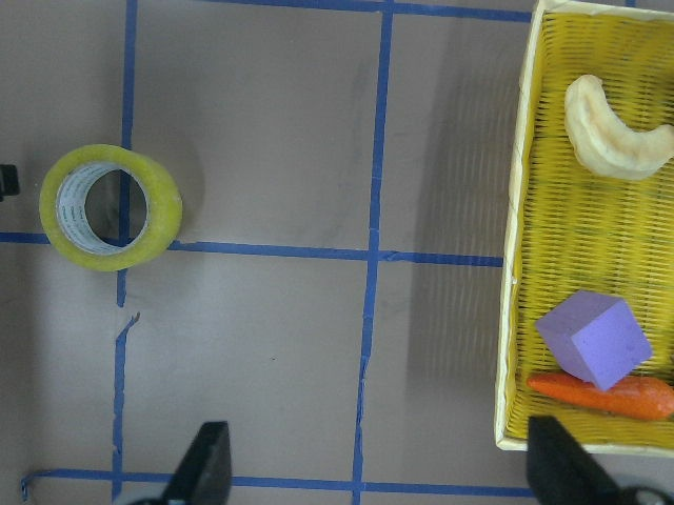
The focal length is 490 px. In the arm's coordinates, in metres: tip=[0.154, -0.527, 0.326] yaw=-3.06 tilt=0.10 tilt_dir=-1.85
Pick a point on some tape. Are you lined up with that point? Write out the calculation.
Tape: at (110, 206)
Going straight down, the gripper lands at: (343, 309)
Error right in the image ≈ -0.223 m
Error up in the image ≈ 0.106 m
Image right, in the arm's axes = (cos(yaw), sin(yaw)) = (cos(-3.06), sin(-3.06)) = (-0.997, -0.082)
Image up, in the arm's axes = (-sin(yaw), cos(yaw)) = (0.082, -0.997)
Move = error right × image right + error up × image up = -0.223 × (-0.997, -0.082) + 0.106 × (0.082, -0.997) = (0.231, -0.087) m
Target = tip + move = (0.154, -0.527) + (0.231, -0.087) = (0.385, -0.614) m
Distance to move = √(0.231² + (-0.087)²) = 0.247 m
Lined up (within 0.02 m)? 0.247 ≥ 0.02, so no
